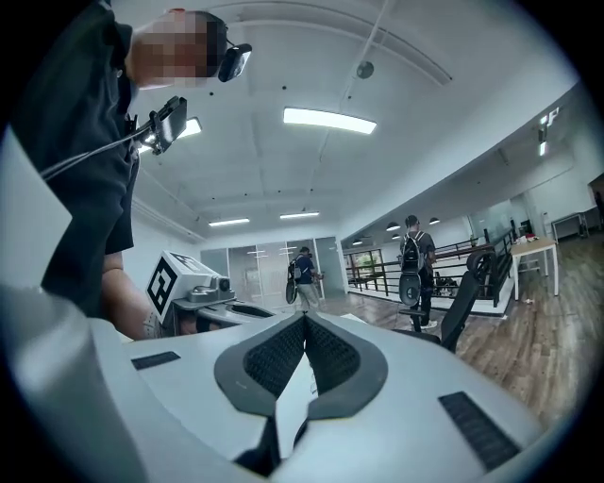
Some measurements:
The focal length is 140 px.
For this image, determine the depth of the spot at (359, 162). 3.28 meters
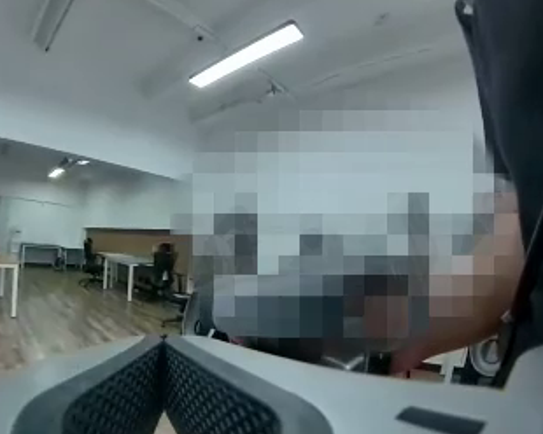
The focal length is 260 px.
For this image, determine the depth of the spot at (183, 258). 4.40 meters
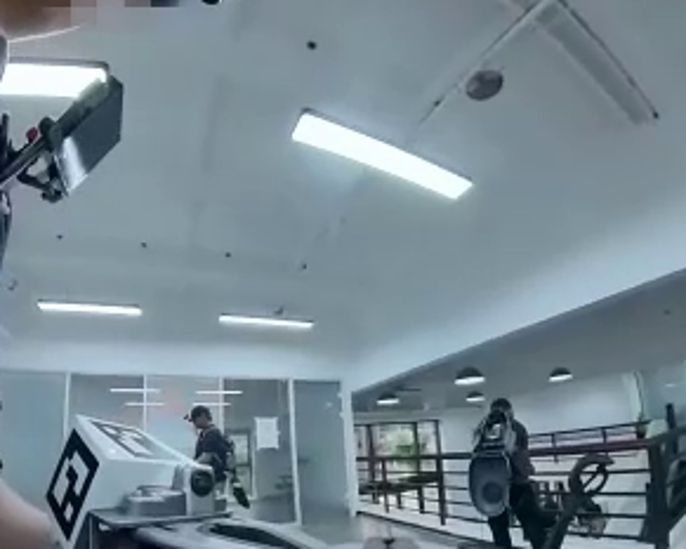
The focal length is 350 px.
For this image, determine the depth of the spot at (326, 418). 5.29 meters
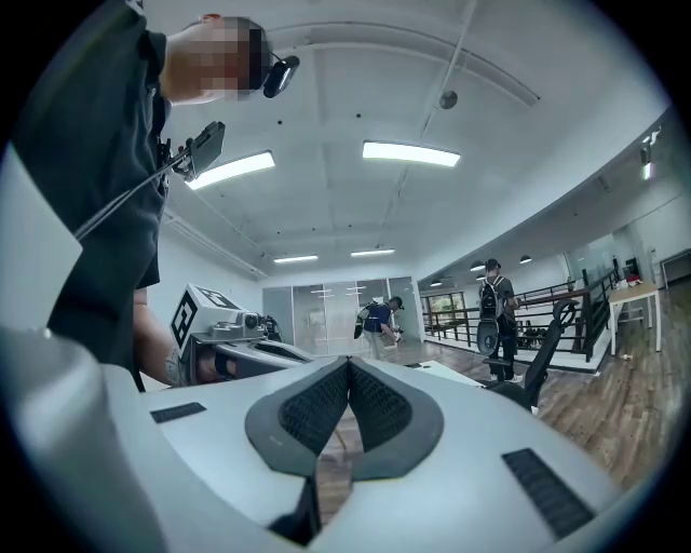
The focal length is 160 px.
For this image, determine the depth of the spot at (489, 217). 2.29 meters
